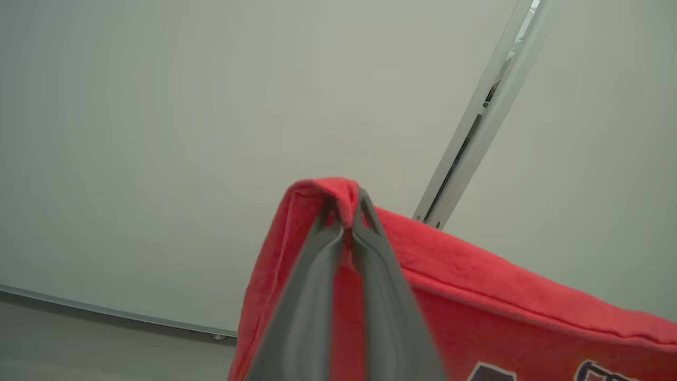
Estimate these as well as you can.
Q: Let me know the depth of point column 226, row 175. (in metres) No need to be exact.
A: 0.49 metres.
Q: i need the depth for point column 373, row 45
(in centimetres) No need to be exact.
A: It's 44 centimetres away.
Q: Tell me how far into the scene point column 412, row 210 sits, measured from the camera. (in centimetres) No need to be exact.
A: About 55 centimetres from the camera.
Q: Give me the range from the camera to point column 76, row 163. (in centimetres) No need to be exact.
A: 45 centimetres.
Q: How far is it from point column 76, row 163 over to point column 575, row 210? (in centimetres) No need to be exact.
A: 106 centimetres
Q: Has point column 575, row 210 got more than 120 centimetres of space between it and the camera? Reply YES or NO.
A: NO
